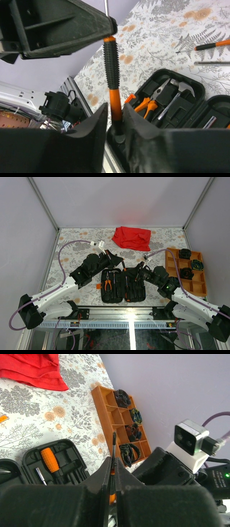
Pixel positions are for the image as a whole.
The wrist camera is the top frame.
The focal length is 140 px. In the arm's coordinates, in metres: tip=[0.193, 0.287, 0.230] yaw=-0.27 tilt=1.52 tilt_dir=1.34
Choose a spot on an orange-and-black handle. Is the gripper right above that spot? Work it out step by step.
Orange-and-black handle: at (112, 65)
Spot straight below the gripper: (181, 146)
Gap right in the image ≈ 0.025 m (measured parallel to the ground, though from here the point appears left of the landing spot)
Gap up in the image ≈ 0.014 m
Image right, in the arm's axes = (cos(yaw), sin(yaw)) = (cos(-0.27), sin(-0.27)) = (0.964, -0.267)
Image up, in the arm's axes = (-sin(yaw), cos(yaw)) = (0.267, 0.964)
Move = gap right × image right + gap up × image up = 0.025 × (0.964, -0.267) + 0.014 × (0.267, 0.964) = (0.028, 0.007) m
Goal = tip + move = (0.193, 0.287) + (0.028, 0.007) = (0.221, 0.294) m
Distance to move = √(0.028² + 0.007²) = 0.029 m
Lined up (within 0.02 m)? 0.029 ≥ 0.02, so no
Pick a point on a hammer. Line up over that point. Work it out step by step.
Hammer: at (179, 88)
Spot straight below the gripper: (181, 146)
Gap right in the image ≈ 0.036 m
Gap up in the image ≈ 0.119 m
Image right, in the arm's axes = (cos(yaw), sin(yaw)) = (cos(-0.27), sin(-0.27)) = (0.964, -0.267)
Image up, in the arm's axes = (-sin(yaw), cos(yaw)) = (0.267, 0.964)
Move = gap right × image right + gap up × image up = 0.036 × (0.964, -0.267) + 0.119 × (0.267, 0.964) = (0.066, 0.105) m
Goal = tip + move = (0.193, 0.287) + (0.066, 0.105) = (0.259, 0.392) m
Distance to move = √(0.066² + 0.105²) = 0.124 m
Lined up before the move (within 0.02 m)? 0.124 ≥ 0.02, so no
